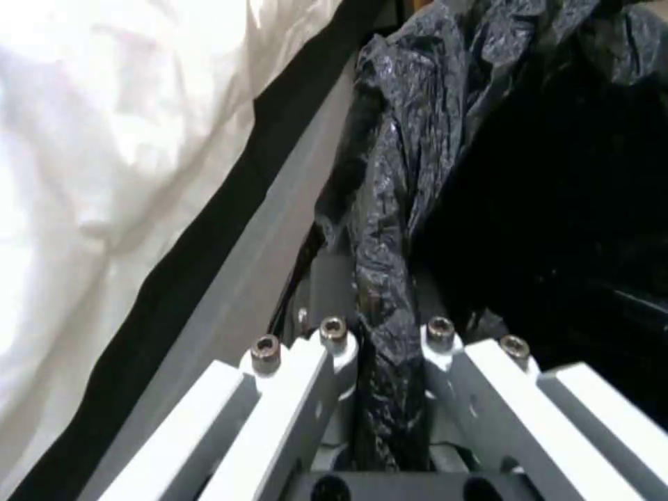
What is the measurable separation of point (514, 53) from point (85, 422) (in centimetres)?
39.4

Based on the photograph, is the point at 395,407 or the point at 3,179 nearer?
the point at 395,407

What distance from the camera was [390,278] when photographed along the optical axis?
99mm

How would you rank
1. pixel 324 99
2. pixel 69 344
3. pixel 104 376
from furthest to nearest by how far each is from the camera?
pixel 324 99 > pixel 104 376 > pixel 69 344

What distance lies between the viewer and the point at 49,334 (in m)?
0.244

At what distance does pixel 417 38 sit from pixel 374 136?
32 mm

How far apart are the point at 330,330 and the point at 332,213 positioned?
0.044 meters

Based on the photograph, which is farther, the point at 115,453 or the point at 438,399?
the point at 115,453

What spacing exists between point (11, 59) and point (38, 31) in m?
0.023

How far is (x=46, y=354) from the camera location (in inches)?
9.59

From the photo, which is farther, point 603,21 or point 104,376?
point 104,376

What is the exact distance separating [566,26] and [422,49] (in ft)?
0.178

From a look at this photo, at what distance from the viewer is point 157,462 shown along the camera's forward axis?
62 millimetres

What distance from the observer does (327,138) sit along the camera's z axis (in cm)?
70.7

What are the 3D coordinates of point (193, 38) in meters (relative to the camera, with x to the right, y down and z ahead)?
(-0.134, -0.152, 0.321)

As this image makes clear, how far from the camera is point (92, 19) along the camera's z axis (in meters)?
0.253

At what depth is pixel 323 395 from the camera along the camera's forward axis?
0.084 m

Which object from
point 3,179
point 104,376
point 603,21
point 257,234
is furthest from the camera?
point 257,234

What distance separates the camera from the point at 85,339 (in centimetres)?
28.0

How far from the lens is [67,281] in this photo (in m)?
0.255

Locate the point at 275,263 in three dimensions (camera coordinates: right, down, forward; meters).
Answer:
(-0.090, 0.015, 0.534)

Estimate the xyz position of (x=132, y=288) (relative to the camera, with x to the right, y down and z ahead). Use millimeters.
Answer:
(-194, 27, 325)

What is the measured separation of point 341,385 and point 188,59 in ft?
1.029
